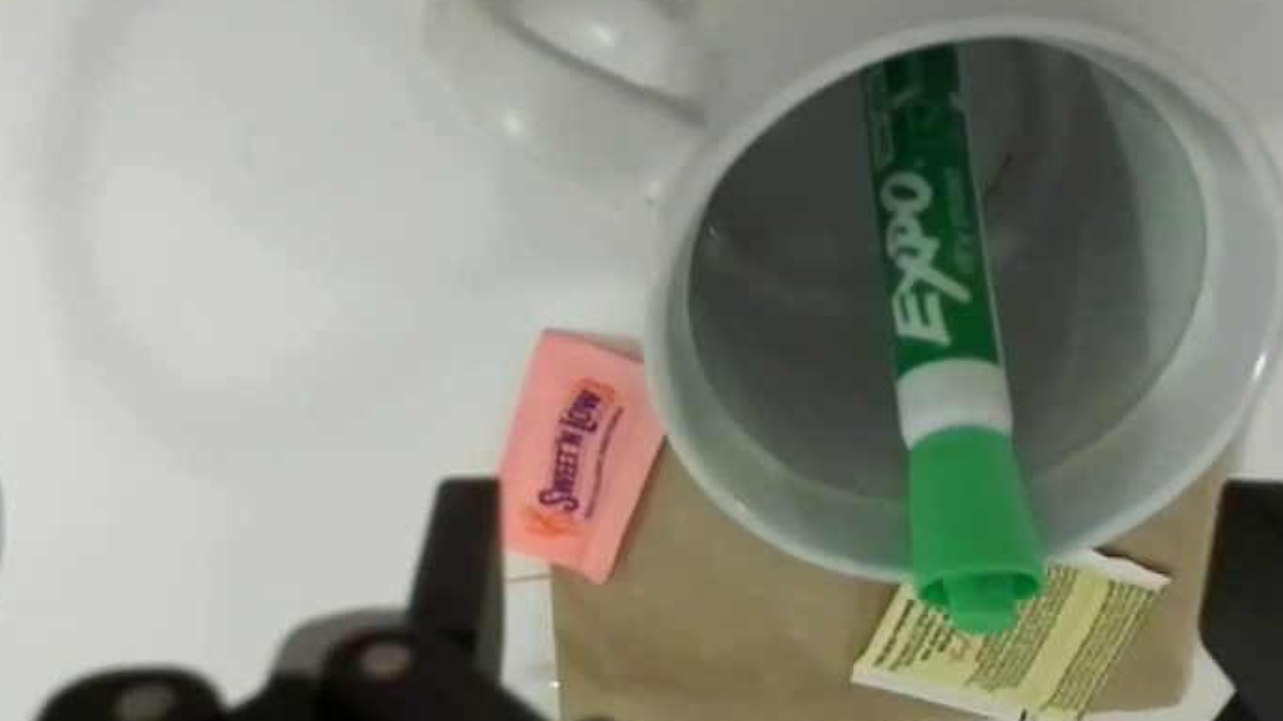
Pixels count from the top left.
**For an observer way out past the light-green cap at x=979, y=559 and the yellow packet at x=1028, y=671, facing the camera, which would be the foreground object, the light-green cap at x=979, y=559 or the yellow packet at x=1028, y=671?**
The yellow packet

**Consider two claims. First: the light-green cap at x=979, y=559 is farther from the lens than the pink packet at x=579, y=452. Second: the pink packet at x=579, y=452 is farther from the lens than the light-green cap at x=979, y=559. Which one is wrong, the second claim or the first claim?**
The first claim

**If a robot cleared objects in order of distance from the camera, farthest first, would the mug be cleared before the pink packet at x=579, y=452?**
No

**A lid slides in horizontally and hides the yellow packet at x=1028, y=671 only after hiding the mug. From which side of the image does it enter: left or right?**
Left

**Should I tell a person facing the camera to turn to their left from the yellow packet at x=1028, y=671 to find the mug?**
No

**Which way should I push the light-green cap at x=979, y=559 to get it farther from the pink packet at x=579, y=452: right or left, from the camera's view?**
Right

